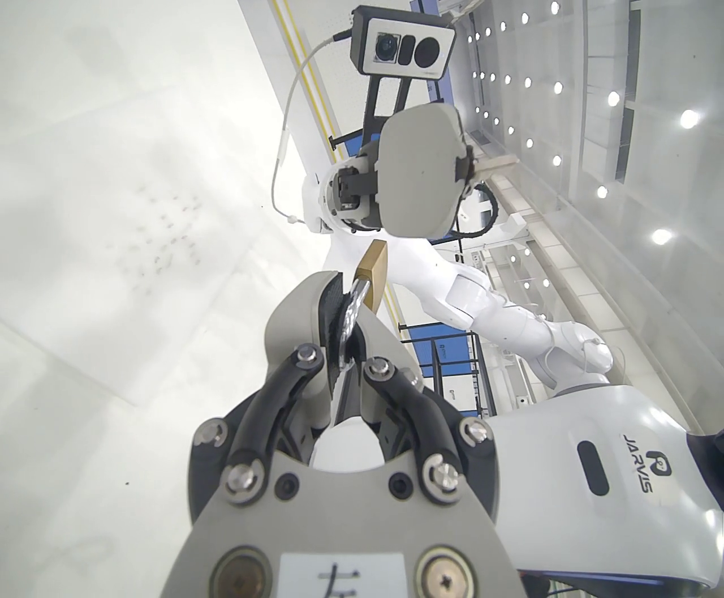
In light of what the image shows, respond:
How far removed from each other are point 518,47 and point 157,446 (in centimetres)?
923.6

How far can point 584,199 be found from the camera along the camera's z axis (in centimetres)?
569.1

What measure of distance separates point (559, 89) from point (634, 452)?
785.8 centimetres

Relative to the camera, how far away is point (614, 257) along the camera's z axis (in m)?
5.048

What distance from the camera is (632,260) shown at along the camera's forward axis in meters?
4.872

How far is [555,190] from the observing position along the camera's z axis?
6256 millimetres

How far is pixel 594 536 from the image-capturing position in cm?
30.8

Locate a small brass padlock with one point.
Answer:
(374,270)

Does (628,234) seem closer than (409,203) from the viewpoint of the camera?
No

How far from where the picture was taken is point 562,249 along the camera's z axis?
610.0 centimetres

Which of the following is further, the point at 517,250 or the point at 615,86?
the point at 517,250

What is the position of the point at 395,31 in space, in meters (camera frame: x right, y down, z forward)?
(0.028, -0.177, 0.168)

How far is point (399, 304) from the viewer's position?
193.72 inches

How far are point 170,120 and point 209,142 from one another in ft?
0.192

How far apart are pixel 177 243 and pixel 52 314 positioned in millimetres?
129

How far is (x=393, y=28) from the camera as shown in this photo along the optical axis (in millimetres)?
167

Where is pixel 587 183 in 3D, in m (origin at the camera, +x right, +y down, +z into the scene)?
(5.003, -2.497, 5.465)

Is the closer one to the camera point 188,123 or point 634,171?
point 188,123
